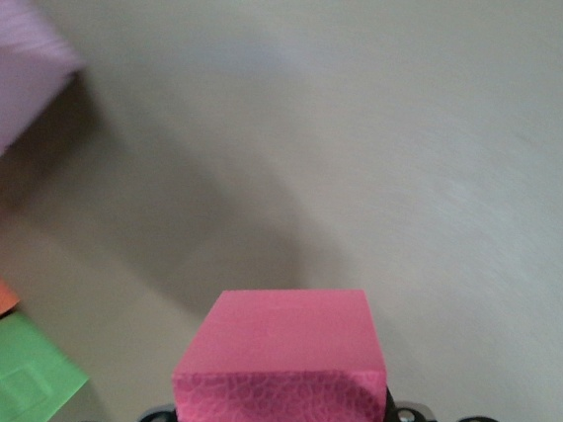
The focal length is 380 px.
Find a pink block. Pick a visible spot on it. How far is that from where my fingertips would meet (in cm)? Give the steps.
Where the fingertips would meet: pixel (293, 378), depth ≈ 16.4 cm
Pink block: pixel (280, 376), depth ≈ 9.9 cm
Forward = object depth − fingertip depth = 9.9 − 16.4 = -6.5 cm
Right of the fingertips ≈ 0.1 cm
Down from the fingertips ≈ -2.4 cm
Total distance = √(forward² + right² + down²) = √((-6.5)² + 0.1² + (-2.4)²) = 6.9 cm
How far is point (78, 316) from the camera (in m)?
0.230
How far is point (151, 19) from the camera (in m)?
0.186
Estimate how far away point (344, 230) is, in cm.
21.0
